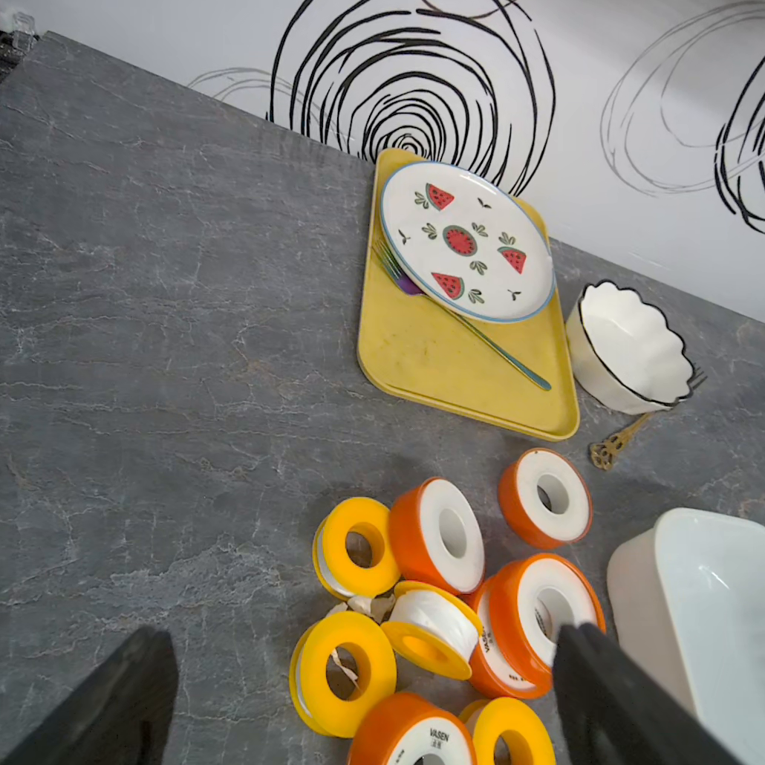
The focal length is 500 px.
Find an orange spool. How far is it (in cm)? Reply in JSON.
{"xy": [409, 731], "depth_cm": 25.8}
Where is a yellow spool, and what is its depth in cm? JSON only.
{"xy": [360, 515], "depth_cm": 33.1}
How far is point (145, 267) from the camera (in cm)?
39.2
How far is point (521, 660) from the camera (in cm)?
30.5
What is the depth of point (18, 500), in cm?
28.6
